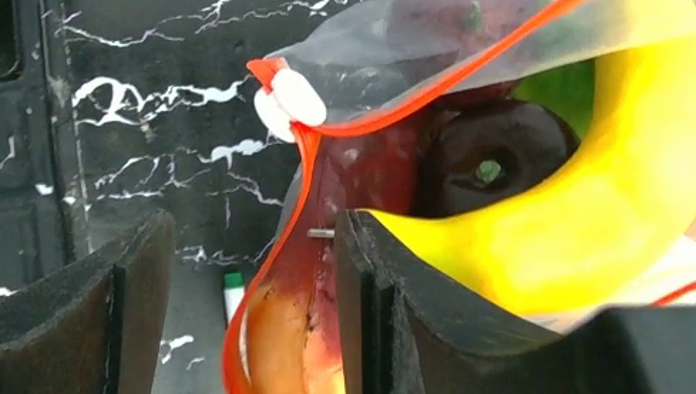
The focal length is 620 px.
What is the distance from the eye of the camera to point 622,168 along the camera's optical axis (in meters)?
0.169

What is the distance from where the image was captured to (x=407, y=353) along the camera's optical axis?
0.080 m

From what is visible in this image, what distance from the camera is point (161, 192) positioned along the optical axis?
320mm

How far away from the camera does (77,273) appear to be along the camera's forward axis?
0.096 meters

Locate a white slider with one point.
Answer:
(298, 101)

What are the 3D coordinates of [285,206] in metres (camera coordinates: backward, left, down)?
(-0.315, 0.033, 0.005)

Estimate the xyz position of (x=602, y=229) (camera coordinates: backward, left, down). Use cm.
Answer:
(-16.7, -6.5, 0.8)

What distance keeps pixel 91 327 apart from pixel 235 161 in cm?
25.2

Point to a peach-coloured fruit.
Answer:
[295,349]

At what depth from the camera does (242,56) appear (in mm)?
342

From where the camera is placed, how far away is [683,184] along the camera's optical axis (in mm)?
168

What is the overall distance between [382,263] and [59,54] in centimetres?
27.9

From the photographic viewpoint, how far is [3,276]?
29.7 centimetres

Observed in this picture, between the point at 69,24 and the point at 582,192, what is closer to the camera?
the point at 582,192

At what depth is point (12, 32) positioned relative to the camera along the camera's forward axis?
1.009ft

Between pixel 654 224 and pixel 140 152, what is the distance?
0.804ft

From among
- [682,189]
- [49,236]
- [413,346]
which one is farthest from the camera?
[49,236]

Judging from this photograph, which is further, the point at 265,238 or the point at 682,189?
the point at 265,238

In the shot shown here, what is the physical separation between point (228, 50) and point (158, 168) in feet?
0.255

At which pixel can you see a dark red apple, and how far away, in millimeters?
(496, 151), 195 millimeters
